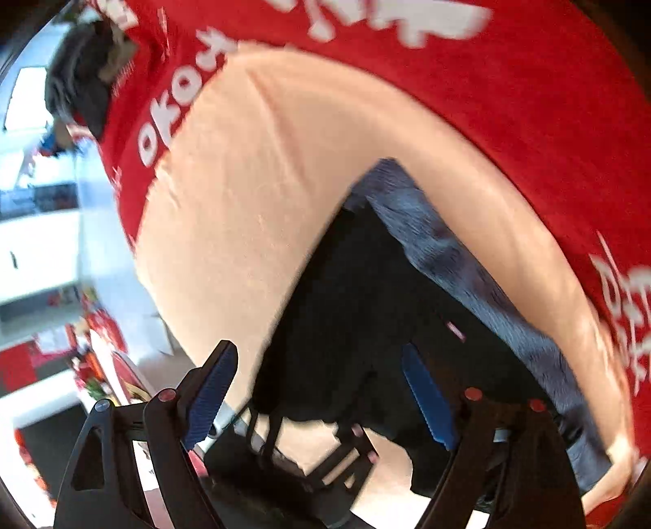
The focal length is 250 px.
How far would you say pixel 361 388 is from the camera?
0.243 metres

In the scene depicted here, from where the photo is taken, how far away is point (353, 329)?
0.804ft

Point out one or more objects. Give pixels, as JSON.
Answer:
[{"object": "pants", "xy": [366, 305]}, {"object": "cream cloth", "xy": [265, 183]}]

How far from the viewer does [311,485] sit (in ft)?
0.428

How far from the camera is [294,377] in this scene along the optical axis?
24.7 centimetres
